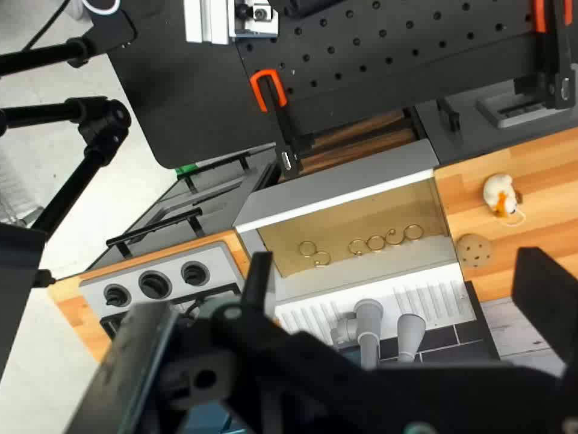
Prompt: Judge whether point (487, 119) lies more than 40 cm away from the camera. Return a boolean.
Response: True

Prompt: What distance is point (561, 243) from the camera at? Give it in centimeters.
Response: Roughly 62.7 cm from the viewpoint.

Prompt: How far is point (21, 183) from me, looking through this camera? Give it in centimeters.
Response: 147.1 cm or so.

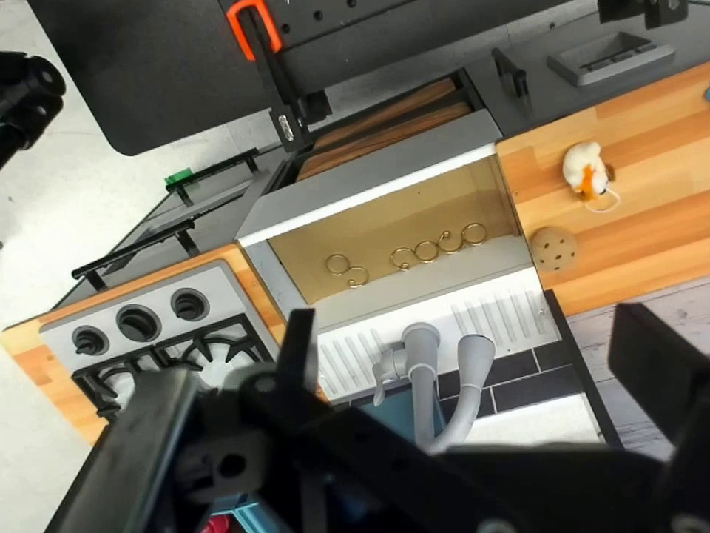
Prompt: Judge whether point (182, 436) lies more than 7 cm away from the camera. Return a boolean.
Response: True

Prompt: What distance is point (656, 58) from the camera at? Give it in centimeters.
Response: Roughly 59.5 cm from the viewpoint.

Prompt: How far is point (18, 41) from me, looking through this camera? Give it in centimeters.
Response: 115.5 cm or so.

